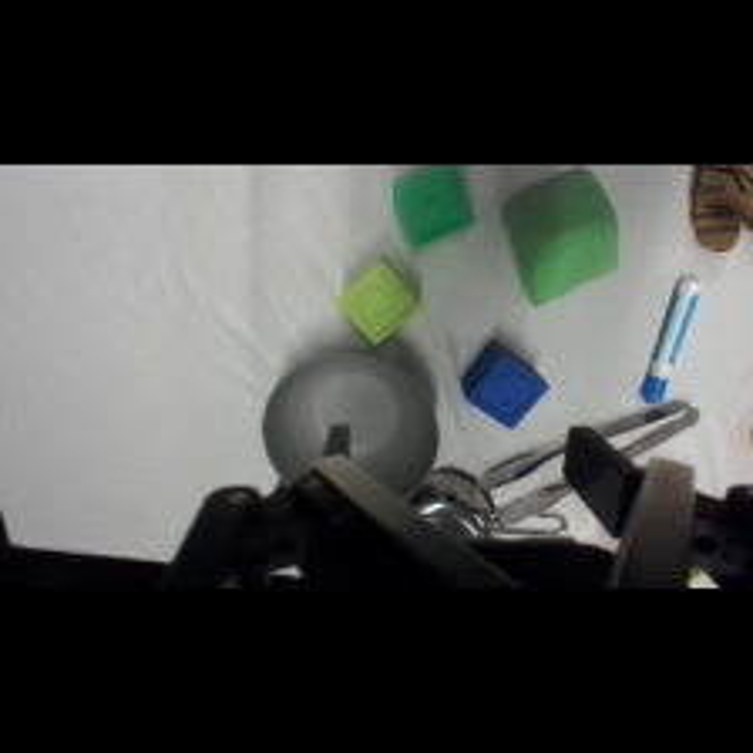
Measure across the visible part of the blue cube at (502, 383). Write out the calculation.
True span ≈ 5.9 cm
Edge pixels: (482, 408), (523, 359)
Span in pixels = √((523 − 482)² + (408 − 359)²) = 64 px
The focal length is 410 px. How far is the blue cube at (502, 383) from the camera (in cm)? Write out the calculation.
Distance = focal length × true span / span in pixels = 410 × 5.9 / 64 = 37.8 cm
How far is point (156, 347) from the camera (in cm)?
44.6
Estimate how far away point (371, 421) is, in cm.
45.3
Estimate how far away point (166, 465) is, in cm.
49.3
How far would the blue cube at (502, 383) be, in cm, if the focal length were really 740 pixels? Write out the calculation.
Distance = focal length × true span / span in pixels = 740 × 5.9 / 64 = 68.2 cm
